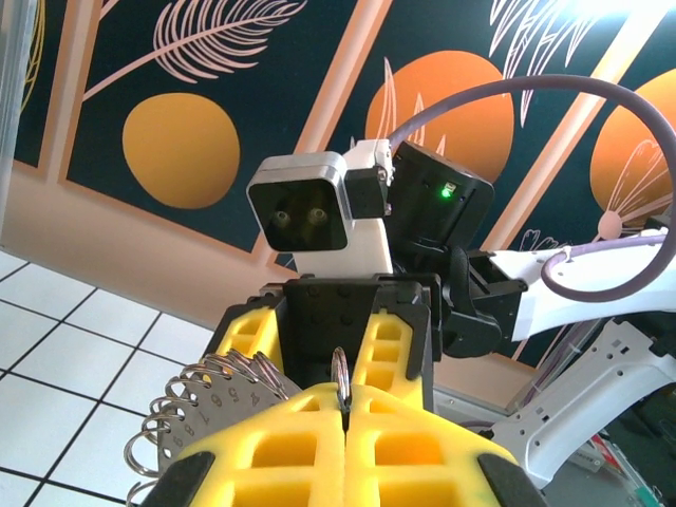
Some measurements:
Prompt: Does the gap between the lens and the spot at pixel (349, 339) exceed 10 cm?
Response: yep

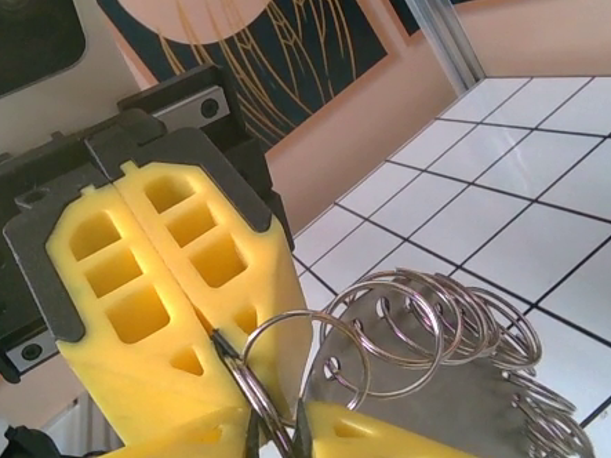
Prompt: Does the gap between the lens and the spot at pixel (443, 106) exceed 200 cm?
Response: nope

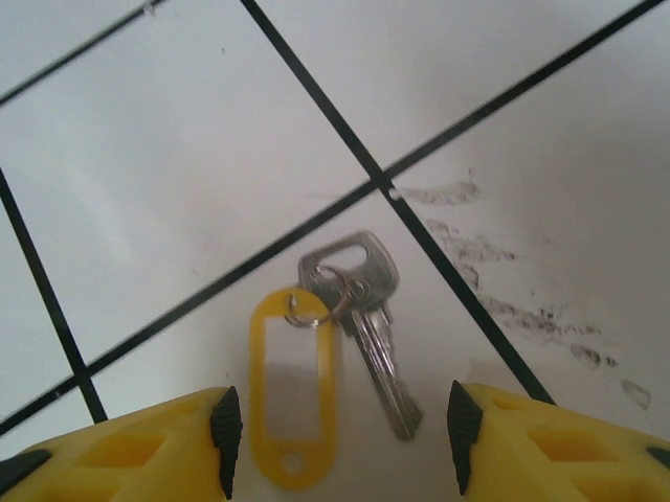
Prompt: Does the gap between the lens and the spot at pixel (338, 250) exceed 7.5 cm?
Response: yep

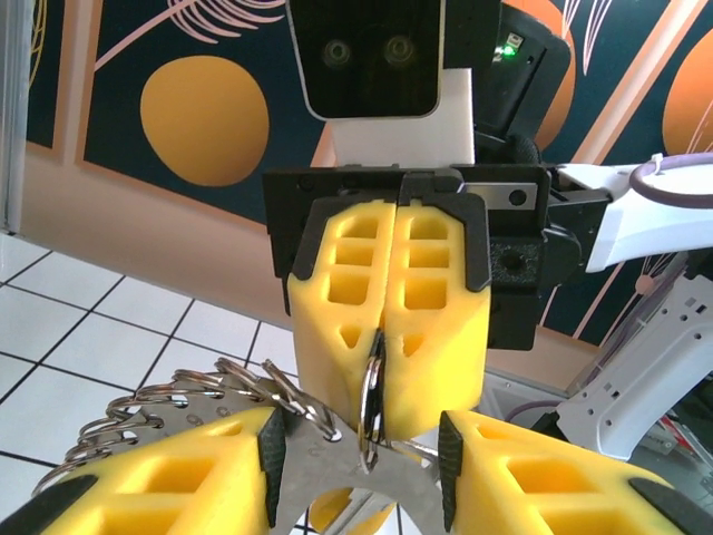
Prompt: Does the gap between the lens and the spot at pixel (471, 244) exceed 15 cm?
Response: nope

